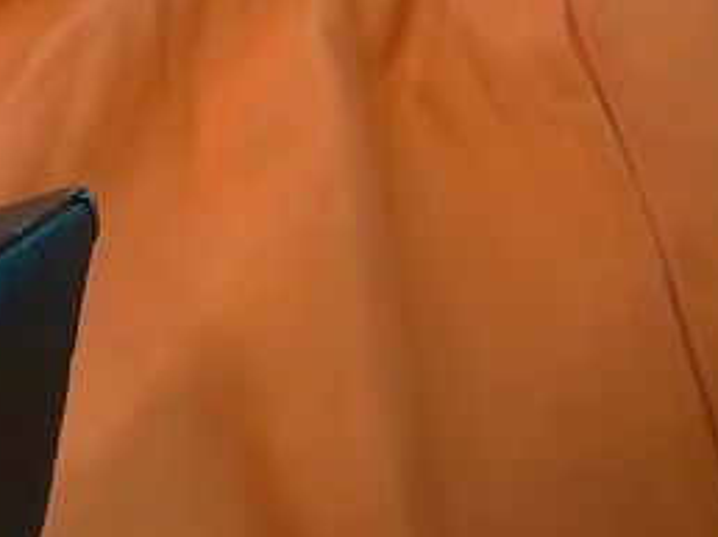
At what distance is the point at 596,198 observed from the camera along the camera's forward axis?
0.167m

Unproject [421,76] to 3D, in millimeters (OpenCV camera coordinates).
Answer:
(10, -32, 179)

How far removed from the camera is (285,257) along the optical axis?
165 millimetres

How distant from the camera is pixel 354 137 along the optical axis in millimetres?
169

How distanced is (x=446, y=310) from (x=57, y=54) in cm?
8.0

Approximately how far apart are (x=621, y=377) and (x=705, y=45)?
0.175 ft

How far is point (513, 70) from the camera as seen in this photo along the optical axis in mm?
176

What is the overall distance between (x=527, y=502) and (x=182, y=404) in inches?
1.94

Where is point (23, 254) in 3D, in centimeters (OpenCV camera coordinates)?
(-2.6, -0.1, 8.5)

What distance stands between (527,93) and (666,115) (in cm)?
2.2

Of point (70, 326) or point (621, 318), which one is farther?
point (621, 318)

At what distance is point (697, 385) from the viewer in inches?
6.07

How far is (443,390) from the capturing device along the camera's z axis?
0.520ft

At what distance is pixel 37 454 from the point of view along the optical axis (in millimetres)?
88

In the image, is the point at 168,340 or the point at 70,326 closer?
the point at 70,326

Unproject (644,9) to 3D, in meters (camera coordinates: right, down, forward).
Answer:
(0.045, -0.041, 0.172)

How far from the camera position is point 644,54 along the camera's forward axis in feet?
0.557

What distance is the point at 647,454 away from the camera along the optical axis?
15.2cm

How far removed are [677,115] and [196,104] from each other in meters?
0.076

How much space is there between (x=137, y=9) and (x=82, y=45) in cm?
1.2
